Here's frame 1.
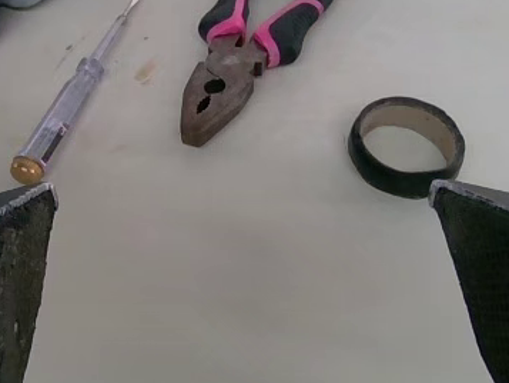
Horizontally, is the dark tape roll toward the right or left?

right

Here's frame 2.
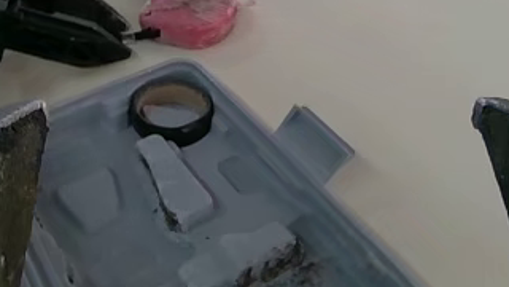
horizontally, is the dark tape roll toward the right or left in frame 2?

left

